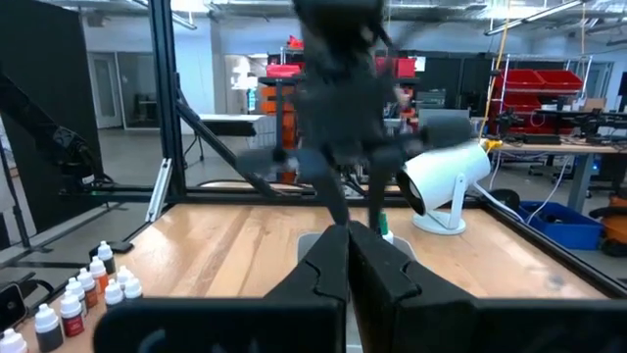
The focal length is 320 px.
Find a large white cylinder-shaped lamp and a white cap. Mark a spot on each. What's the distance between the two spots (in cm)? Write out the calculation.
Large white cylinder-shaped lamp: pixel (438, 173), depth ≈ 58.0 cm
White cap: pixel (46, 319), depth ≈ 31.5 cm
Difference across the image ≈ 51.7 cm
Depth difference = 58.0 - 31.5 = 26.5 cm
Straight-line distance = √(difference across the image² + depth difference²) = √(51.7² + 26.5²) = 58.1 cm
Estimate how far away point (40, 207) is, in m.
2.259
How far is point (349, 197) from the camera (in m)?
0.756
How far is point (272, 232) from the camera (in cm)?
60.6
